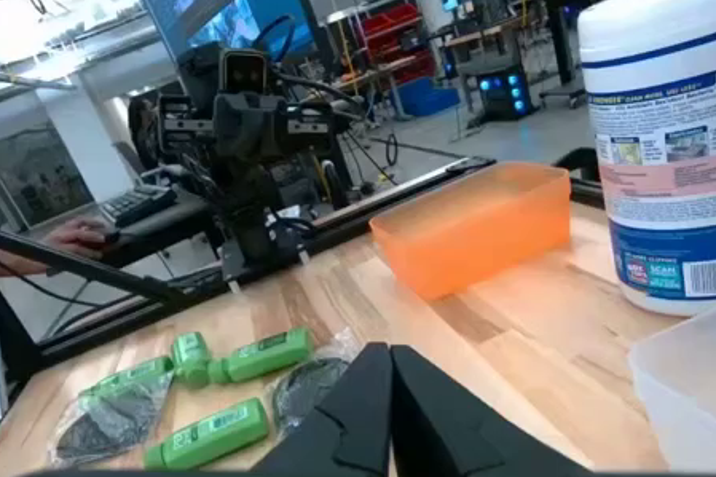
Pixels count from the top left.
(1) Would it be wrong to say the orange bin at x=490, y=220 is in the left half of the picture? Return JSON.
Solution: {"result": "yes"}
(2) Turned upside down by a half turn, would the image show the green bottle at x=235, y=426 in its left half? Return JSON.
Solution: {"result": "no"}
